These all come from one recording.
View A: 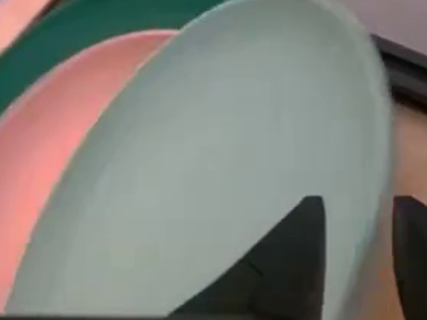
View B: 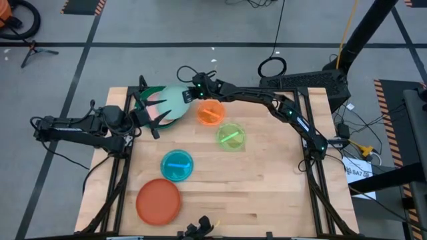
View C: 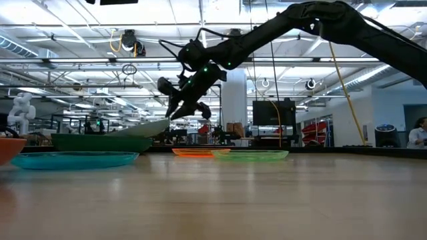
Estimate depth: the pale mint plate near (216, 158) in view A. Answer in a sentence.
It's roughly 198 millimetres from the lens.

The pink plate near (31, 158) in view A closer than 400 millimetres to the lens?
yes

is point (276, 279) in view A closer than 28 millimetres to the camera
no

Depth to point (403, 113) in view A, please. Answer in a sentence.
I'd estimate 212 millimetres.

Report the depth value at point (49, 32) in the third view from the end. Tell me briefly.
Roughly 316 millimetres.

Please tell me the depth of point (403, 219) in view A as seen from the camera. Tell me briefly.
89 millimetres.

